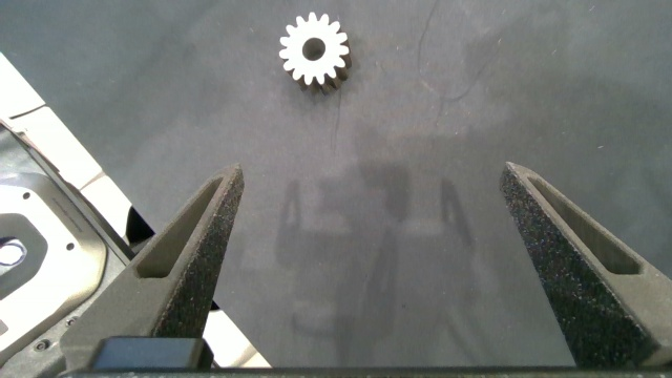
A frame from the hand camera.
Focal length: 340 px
Tell me if pixel (x=530, y=333) is nearer to the camera than 0.36 meters. Format: JSON
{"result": true}
Compare the depth of pixel (x=24, y=238) and pixel (x=380, y=307); which is closer to the camera? Format: JSON
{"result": "pixel (x=380, y=307)"}
Depth ordering question: pixel (x=359, y=33) in front of pixel (x=88, y=277) relative to the camera? Format: JSON
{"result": true}
distance from camera to pixel (x=355, y=302)? Give it in metres. Format: JSON
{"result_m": 0.231}
please estimate depth for pixel (x=648, y=224)
Give it in metres. Format: JSON
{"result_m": 0.207}
